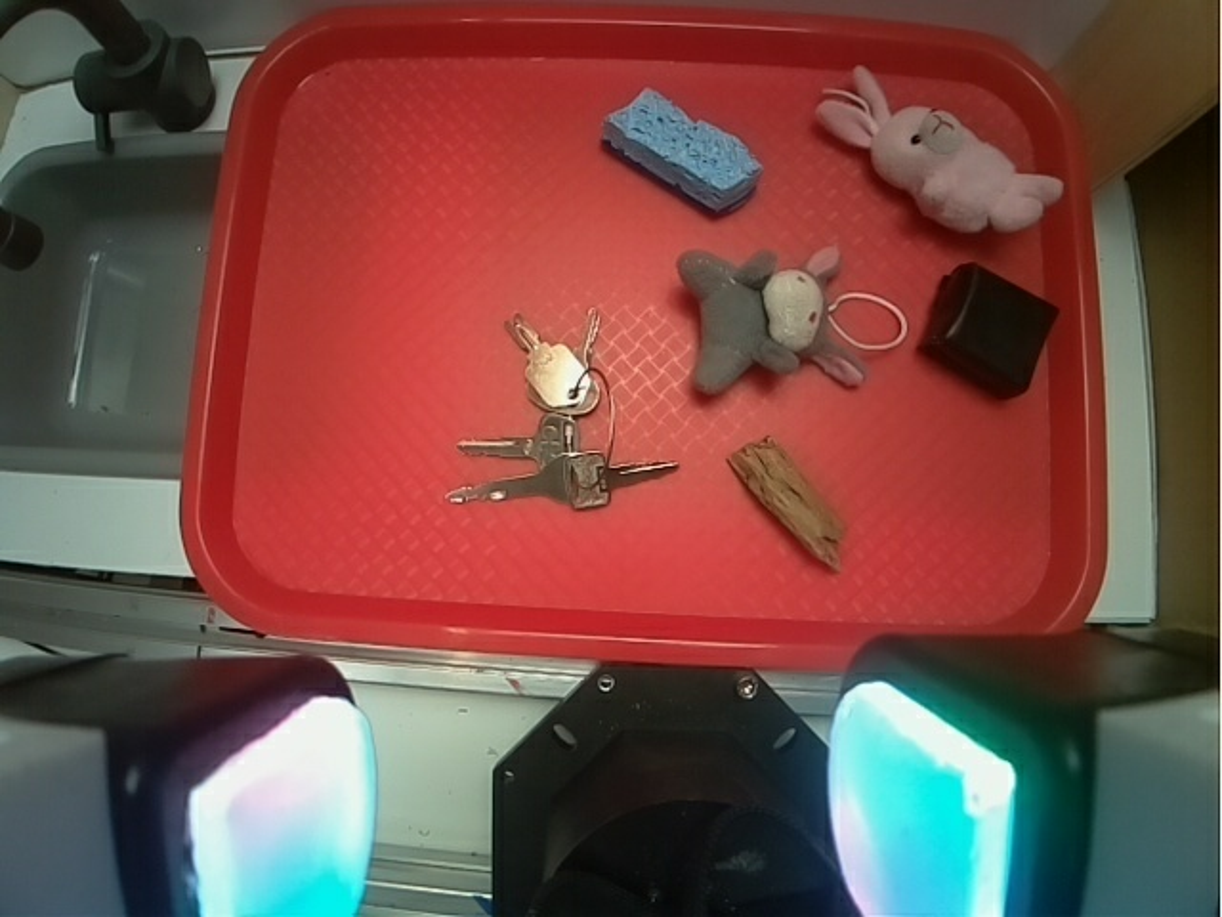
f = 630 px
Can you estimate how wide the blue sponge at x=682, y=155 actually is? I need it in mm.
approx. 32 millimetres
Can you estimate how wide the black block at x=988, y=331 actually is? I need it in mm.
approx. 50 millimetres
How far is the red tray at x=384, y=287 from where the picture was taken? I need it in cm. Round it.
approx. 30 centimetres
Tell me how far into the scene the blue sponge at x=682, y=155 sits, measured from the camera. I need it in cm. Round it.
approx. 28 centimetres
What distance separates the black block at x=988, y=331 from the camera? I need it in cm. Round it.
approx. 26 centimetres
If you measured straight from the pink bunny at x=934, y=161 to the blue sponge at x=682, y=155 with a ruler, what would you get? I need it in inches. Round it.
approx. 4 inches
